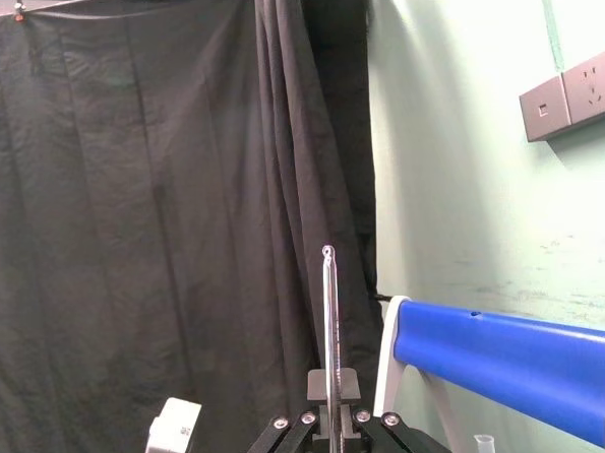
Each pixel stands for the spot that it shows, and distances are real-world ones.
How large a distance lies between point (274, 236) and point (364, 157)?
1.269ft

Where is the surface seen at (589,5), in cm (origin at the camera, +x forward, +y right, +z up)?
(60.2, 43.2, 33.3)

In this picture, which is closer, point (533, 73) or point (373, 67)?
point (533, 73)

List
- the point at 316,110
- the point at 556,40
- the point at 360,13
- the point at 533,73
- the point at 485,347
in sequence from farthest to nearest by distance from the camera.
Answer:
the point at 360,13, the point at 316,110, the point at 533,73, the point at 556,40, the point at 485,347

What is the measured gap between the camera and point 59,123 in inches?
45.61

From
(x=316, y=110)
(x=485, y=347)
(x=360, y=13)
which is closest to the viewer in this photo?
(x=485, y=347)

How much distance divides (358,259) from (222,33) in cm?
79.3

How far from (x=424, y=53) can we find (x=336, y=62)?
294mm

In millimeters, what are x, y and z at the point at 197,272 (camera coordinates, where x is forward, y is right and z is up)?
(1148, -299, -133)

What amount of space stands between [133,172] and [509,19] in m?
0.988

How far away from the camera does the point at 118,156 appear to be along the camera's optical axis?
1155 millimetres

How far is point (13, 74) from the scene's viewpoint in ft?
3.855

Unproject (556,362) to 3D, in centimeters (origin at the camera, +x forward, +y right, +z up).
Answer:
(27.2, 17.7, -9.5)

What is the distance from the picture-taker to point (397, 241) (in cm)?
125.6

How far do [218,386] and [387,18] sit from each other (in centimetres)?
115.8

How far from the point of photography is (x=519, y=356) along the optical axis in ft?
0.996

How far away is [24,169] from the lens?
1151 mm

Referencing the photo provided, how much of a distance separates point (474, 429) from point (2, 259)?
1343 millimetres

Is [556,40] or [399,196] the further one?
[399,196]

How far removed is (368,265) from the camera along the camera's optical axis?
116.2cm

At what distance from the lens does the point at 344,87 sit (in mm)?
1207

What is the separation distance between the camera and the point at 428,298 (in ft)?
3.708

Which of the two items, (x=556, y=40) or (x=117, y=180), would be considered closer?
(x=556, y=40)
